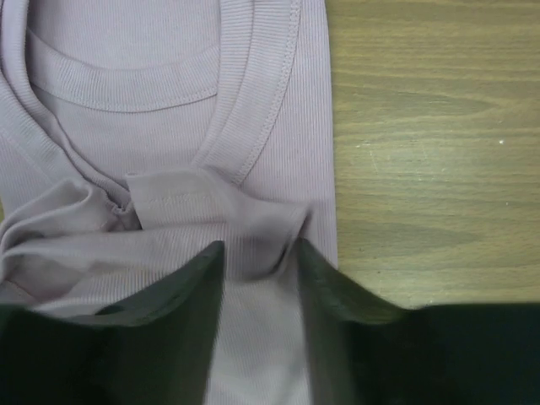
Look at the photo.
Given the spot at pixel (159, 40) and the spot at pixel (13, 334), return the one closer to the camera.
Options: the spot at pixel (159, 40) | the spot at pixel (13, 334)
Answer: the spot at pixel (13, 334)
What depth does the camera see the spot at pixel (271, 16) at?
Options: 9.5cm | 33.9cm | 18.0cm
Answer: 18.0cm
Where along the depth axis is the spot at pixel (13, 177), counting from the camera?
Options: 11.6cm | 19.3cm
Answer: 19.3cm
